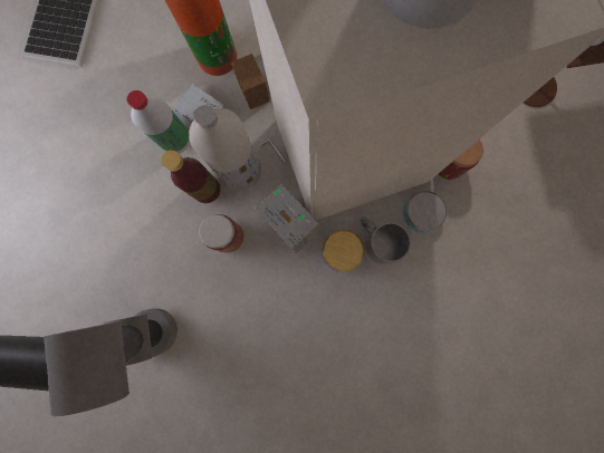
> At what distance from the camera does the can located at (424, 212) appear?
That's 86.7 cm.
> What's the distance to the bottle located at (224, 146) from the camera position?
Roughly 66.9 cm.
> The point at (412, 186) and the point at (556, 69): which one is nearer to the camera?
It's the point at (556, 69).
> What is the distance between the camera and the point at (600, 132)?
The depth is 91.4 cm.
> Going by depth from the camera, is the point at (44, 15) the nearer one relative to the point at (461, 164)?
no
> The bottle located at (224, 146) is how far from the can located at (424, 212)?
Around 43.0 cm.
